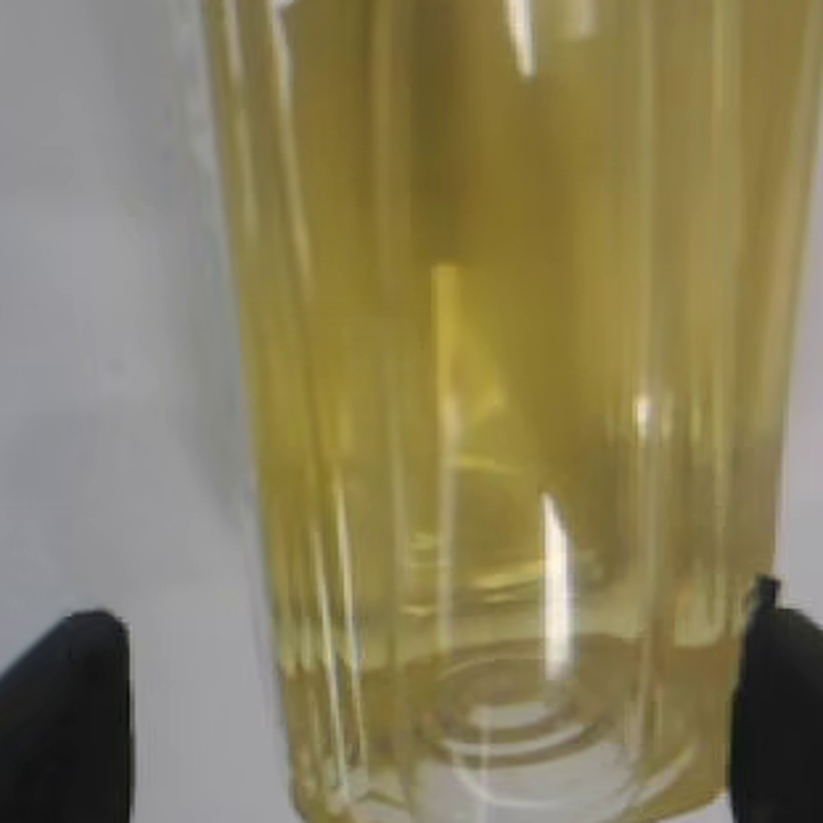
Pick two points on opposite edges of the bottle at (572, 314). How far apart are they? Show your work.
Real size ~ 8.0 cm
Edges: (242, 314), (789, 314)
Apparent size = 789 - 242 = 547 px
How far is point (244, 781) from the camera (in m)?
0.223
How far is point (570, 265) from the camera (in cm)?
17.0
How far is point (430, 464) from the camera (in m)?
0.177
